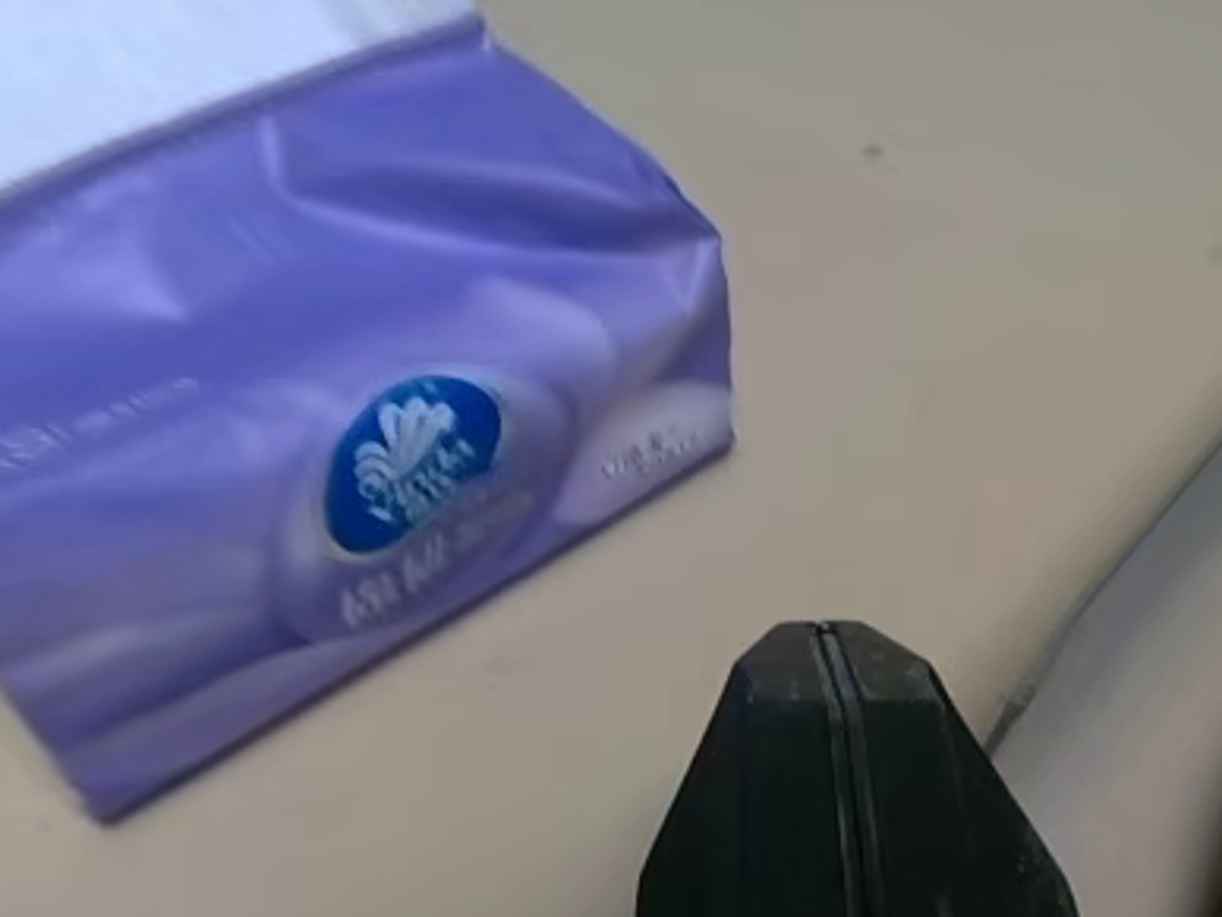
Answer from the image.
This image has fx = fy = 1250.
what length is the round blue-and-white logo
Answer in a sentence.
Tip to tip, the round blue-and-white logo measures about 2.7 cm.

